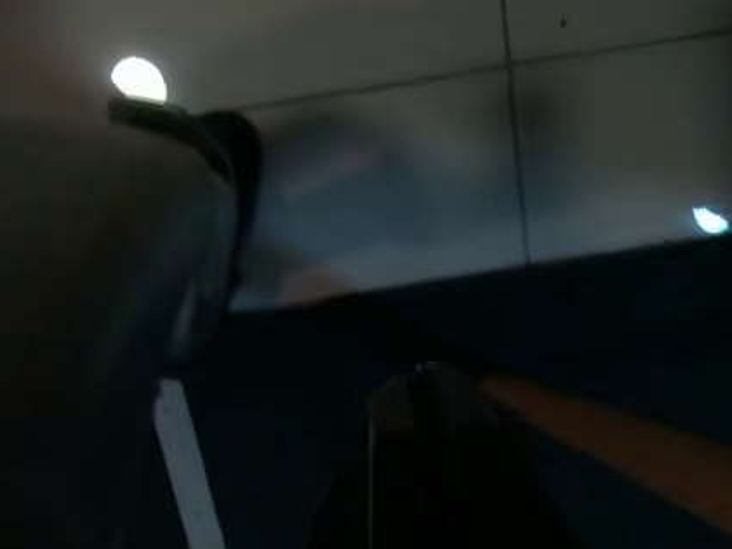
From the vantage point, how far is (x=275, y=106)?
572mm

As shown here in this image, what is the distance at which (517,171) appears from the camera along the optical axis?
608mm

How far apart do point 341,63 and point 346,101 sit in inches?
1.20

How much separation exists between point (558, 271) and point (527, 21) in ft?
0.71

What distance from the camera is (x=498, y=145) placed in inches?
23.70

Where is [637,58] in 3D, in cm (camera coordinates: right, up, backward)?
(23.0, 18.4, -59.8)

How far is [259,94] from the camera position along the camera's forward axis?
56.9 cm

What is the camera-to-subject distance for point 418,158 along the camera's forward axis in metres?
0.60

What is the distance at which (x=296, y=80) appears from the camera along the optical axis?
570mm

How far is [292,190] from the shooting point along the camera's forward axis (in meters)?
0.59

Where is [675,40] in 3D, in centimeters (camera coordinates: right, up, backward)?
(26.3, 19.9, -59.9)

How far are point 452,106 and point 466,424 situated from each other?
53.3cm

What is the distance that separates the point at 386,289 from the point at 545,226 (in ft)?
0.49

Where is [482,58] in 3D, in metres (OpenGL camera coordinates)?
(0.096, 0.179, -0.583)

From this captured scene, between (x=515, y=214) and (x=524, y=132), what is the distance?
70 mm

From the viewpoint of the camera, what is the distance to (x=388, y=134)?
589 millimetres

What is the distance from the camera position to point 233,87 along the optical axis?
1.852 feet
